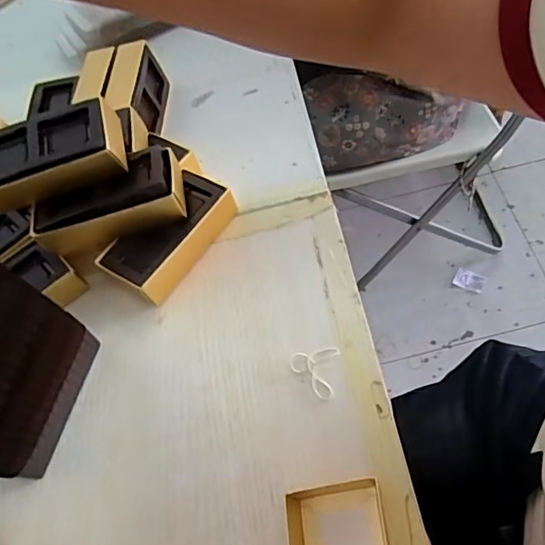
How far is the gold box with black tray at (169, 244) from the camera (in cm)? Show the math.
Opposite edges: (215, 181), (128, 285)
Physical span ~ 11.7 cm
Span in the image = sqrt((215 - 128)**2 + (285 - 181)**2) = 136 px
Focal length ~ 510 px
Depth = focal length * physical span / span in the image = 510 * 11.7 / 136 = 43.9 cm
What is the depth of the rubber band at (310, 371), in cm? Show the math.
Opposite edges: (325, 347), (325, 400)
Physical span ~ 3.9 cm
Span in the image = 400 - 347 = 53 px
Depth = focal length * physical span / span in the image = 510 * 3.9 / 53 = 37.5 cm
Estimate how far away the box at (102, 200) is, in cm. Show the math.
Opposite edges: (30, 228), (183, 177)
Physical span ~ 13.2 cm
Span in the image = sqrt((183 - 30)**2 + (228 - 177)**2) = 161 px
Depth = focal length * physical span / span in the image = 510 * 13.2 / 161 = 41.8 cm
